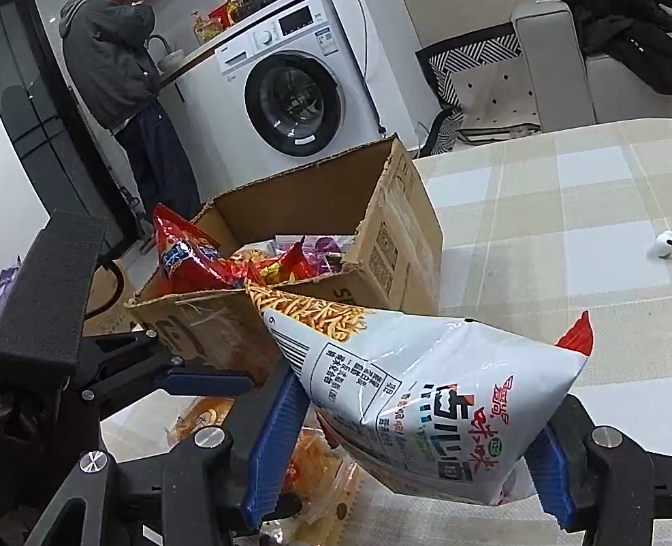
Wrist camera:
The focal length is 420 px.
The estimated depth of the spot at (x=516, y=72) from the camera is seven feet.
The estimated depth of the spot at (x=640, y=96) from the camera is four feet.
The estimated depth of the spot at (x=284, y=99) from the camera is eight feet.
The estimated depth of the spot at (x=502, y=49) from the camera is seven feet.
